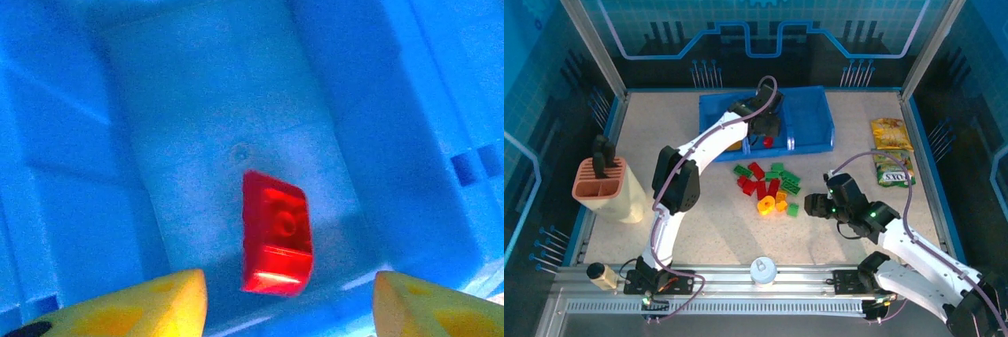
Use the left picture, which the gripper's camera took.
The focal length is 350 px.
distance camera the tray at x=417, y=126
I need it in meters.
around 0.130 m

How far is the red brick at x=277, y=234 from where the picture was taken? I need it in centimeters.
around 17.3 cm

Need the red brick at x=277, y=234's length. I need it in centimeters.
around 6.0 cm

